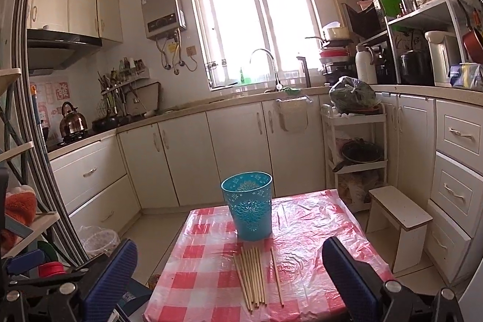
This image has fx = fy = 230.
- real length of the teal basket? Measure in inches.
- approximately 7.6in
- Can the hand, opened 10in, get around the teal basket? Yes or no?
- yes
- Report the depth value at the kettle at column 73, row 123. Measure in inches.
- approximately 54.6in
